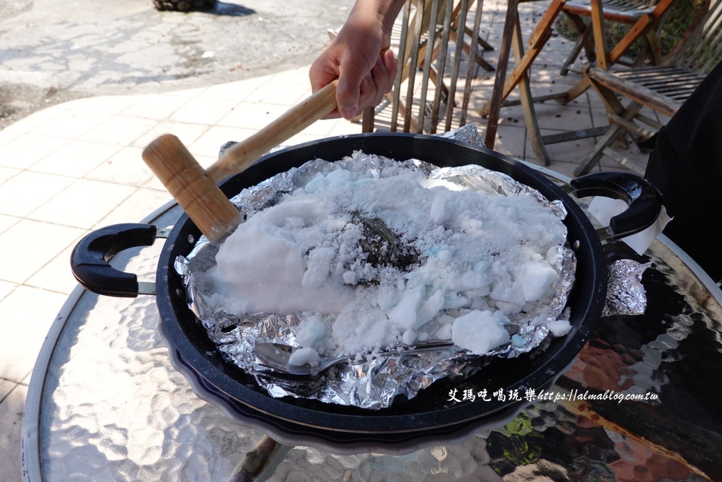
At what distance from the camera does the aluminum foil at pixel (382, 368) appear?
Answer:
about 410 mm
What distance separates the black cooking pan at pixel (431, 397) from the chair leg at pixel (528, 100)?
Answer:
about 1022 mm
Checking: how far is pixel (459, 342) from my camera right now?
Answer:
about 418 mm
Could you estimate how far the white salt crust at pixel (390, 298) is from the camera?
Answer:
about 443 mm
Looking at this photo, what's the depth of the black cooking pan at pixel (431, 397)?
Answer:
about 415 mm
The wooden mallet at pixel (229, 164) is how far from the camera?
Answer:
about 462 mm
